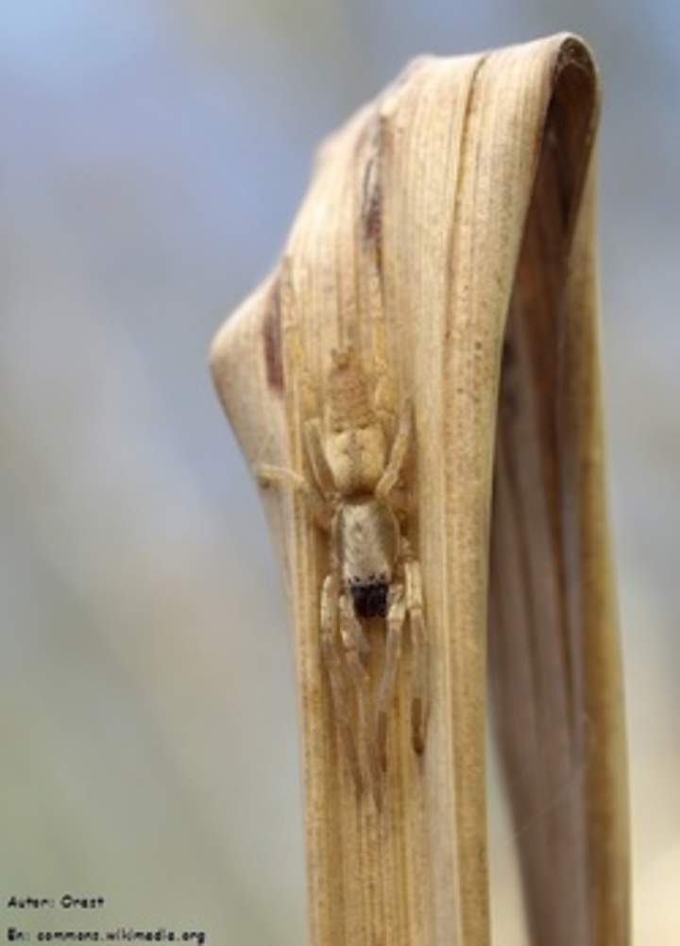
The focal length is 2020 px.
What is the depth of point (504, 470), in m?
0.087
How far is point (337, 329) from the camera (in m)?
0.074
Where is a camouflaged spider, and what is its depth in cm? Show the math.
Location: (364, 556)
Edge pixels: (345, 352), (379, 802)
Size in the image = sqrt((379 - 345)^2 + (802 - 352)^2) = 451 px
True size: about 1.6 cm
Distance from the camera = focal length * true size / size in the image = 2020 * 1.6 / 451 = 7.2 cm
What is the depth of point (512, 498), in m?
0.087
